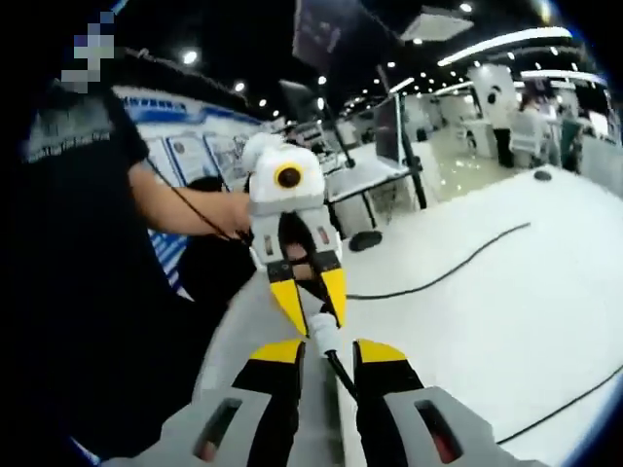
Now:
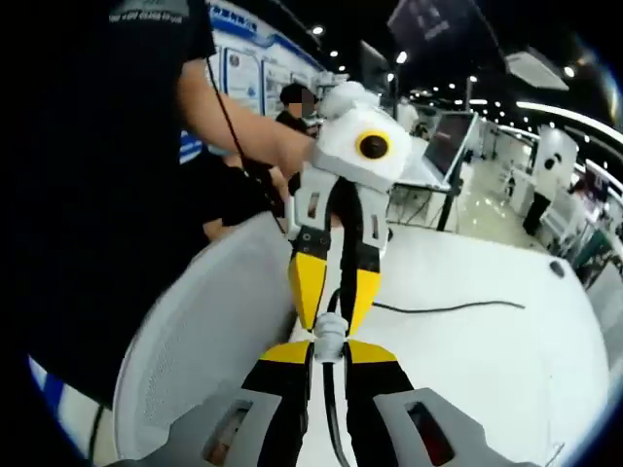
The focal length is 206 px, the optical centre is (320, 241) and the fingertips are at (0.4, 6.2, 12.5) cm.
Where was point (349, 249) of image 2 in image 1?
[312, 262]
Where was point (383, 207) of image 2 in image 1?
[324, 218]
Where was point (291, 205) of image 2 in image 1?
[253, 254]
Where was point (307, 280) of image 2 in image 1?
[285, 299]
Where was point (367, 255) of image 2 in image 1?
[326, 259]
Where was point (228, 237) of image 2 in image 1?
[234, 303]
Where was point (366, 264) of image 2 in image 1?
[330, 266]
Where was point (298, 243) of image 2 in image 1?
[270, 279]
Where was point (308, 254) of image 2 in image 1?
[277, 281]
